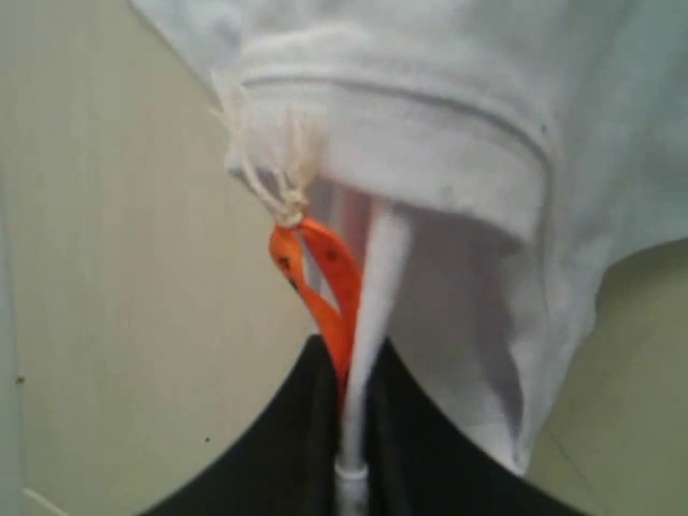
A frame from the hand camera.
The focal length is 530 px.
From the camera, how far is the point at (23, 137)?
Answer:
39.0 cm
How much farther away does the point at (386, 396) sit than the point at (254, 488)?
Answer:
2.4 cm
Judging from the image, how far is the point at (392, 445) from the point at (254, 488)?
Answer:
2.1 cm
Do you think the point at (85, 382) or the point at (392, 445) is closer to the camera?
Answer:
The point at (392, 445)
Give the depth of the point at (161, 201) relative to the camera.
Answer:
34.9 cm
distance from camera to the point at (118, 143)?
Answer:
35.2 cm
So how far is the point at (161, 201) from the point at (118, 143)?
Answer:
4.8 cm
